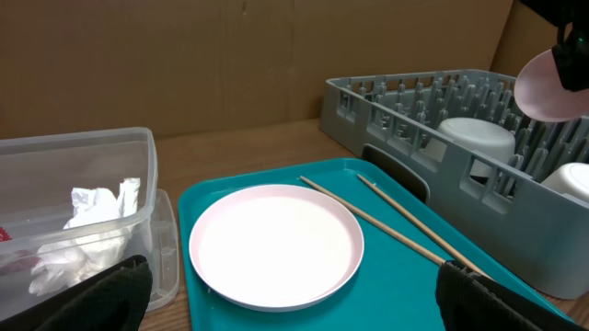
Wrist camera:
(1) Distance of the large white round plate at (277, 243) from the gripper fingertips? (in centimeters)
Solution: ~24.9 cm.
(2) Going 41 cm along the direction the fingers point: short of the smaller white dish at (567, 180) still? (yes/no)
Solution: No.
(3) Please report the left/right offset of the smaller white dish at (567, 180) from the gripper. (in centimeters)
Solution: Right by 26.5 cm.
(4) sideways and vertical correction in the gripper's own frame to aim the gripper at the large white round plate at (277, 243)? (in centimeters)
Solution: Left by 2.0 cm / down by 15.4 cm.
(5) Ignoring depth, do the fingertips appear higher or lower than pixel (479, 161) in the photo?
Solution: Lower.
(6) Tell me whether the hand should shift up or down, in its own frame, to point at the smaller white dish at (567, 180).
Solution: Down.
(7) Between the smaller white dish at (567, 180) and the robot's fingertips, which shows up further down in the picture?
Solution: The robot's fingertips.
